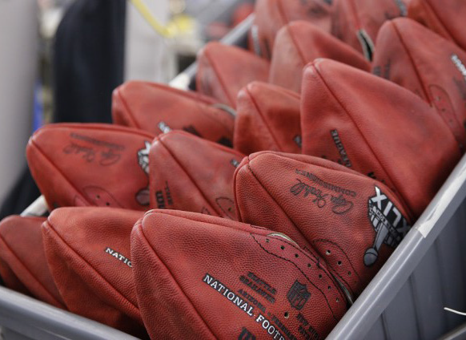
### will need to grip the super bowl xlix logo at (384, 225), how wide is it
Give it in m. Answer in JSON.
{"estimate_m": 0.04}

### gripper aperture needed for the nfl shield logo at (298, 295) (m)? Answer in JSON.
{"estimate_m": 0.02}

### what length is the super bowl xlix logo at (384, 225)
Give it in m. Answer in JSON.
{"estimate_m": 0.08}

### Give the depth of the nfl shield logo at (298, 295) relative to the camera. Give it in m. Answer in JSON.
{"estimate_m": 0.97}

